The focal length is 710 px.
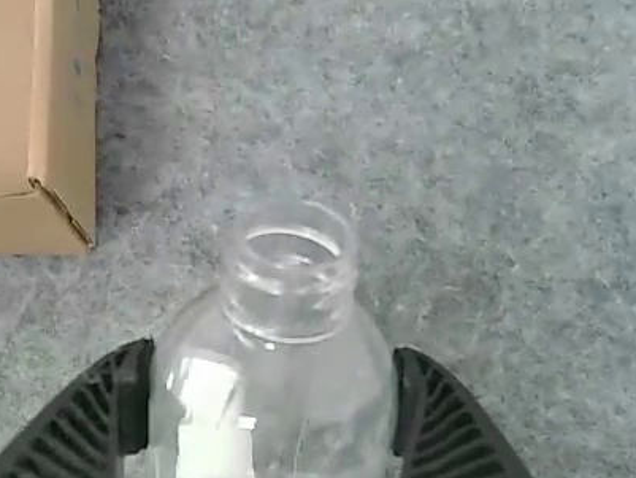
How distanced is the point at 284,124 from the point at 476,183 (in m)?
0.069

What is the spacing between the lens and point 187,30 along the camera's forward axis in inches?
10.28

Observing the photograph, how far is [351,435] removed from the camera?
126 millimetres

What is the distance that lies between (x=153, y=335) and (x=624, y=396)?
14.7 centimetres

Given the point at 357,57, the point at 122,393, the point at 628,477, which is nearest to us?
the point at 122,393

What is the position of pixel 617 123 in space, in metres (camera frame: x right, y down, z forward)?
(0.106, -0.041, 0.260)

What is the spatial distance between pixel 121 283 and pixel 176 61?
0.278ft

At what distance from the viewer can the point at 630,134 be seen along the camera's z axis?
0.259 metres

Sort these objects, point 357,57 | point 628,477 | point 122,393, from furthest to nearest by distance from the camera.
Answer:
point 357,57 > point 628,477 > point 122,393

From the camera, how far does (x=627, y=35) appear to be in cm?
27.3

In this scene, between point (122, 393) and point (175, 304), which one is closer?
point (122, 393)

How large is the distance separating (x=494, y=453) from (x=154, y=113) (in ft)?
0.600

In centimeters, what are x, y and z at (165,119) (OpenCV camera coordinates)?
(-5.3, -4.1, 24.8)

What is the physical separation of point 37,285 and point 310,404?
134mm

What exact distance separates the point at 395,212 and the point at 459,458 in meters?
0.144

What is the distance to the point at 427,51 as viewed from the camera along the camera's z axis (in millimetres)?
265

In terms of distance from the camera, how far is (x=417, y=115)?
255 millimetres

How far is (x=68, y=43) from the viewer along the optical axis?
20.9 centimetres

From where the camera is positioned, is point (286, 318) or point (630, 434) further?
point (630, 434)

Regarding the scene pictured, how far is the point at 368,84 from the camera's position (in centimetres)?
25.9

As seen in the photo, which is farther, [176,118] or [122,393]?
[176,118]

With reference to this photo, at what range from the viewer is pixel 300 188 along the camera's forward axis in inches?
9.54

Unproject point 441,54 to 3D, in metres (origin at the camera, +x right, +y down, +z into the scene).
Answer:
(0.045, -0.067, 0.265)
